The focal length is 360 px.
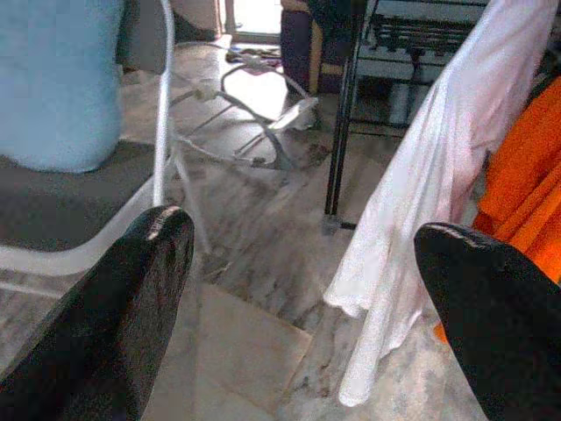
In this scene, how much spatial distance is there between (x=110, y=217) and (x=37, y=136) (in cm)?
20.7

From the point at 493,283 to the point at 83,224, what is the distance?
0.591 metres

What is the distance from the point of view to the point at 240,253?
1.038m

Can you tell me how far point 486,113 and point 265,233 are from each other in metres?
0.722

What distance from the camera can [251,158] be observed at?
1378mm

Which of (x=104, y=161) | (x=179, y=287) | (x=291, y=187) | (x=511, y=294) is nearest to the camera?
(x=511, y=294)

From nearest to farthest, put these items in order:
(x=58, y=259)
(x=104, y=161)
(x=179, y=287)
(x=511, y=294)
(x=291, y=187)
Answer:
(x=511, y=294) → (x=179, y=287) → (x=58, y=259) → (x=104, y=161) → (x=291, y=187)

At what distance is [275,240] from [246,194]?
9.38 inches

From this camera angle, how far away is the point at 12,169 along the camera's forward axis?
0.638m

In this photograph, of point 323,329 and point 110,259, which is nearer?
point 110,259

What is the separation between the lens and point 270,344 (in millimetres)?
840

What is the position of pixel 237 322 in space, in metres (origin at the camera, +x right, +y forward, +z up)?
(-0.114, 0.875, -0.279)

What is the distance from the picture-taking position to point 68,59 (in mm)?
558

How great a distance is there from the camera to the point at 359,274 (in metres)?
0.542

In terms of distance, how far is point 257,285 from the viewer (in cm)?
95.7

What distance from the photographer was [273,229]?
3.669 ft

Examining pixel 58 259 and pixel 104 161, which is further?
pixel 104 161

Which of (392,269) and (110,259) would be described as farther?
(392,269)

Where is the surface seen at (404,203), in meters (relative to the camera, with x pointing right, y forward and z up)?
(0.149, 0.441, 0.008)

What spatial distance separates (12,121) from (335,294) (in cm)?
62.3

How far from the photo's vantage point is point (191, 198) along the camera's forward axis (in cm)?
82.7

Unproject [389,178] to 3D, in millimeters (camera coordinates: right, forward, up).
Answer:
(133, 451, 39)

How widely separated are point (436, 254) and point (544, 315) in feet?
0.105
